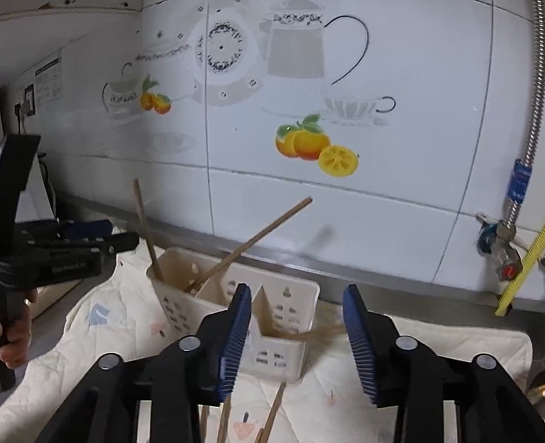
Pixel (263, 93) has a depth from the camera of 30 centimetres.
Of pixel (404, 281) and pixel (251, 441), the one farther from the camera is pixel (404, 281).
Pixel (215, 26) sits 28 centimetres from the camera.
